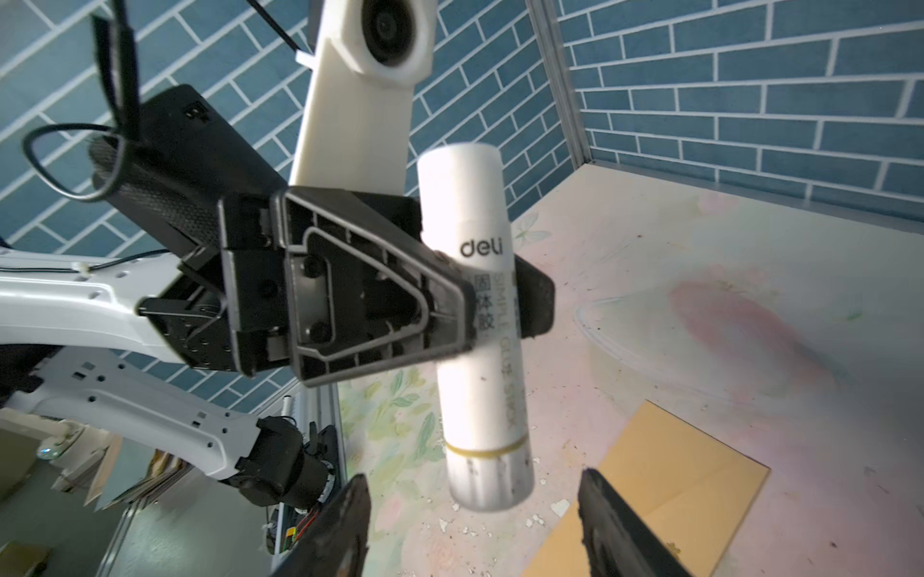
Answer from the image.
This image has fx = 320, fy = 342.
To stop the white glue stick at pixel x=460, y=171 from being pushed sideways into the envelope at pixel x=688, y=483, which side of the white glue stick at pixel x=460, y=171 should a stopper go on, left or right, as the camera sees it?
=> right
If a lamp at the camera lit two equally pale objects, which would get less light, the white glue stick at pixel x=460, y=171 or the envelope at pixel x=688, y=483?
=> the envelope
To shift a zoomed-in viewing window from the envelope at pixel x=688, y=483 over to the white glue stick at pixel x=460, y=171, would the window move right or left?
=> left
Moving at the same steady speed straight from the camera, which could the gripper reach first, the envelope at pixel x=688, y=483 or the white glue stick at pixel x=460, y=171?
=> the white glue stick
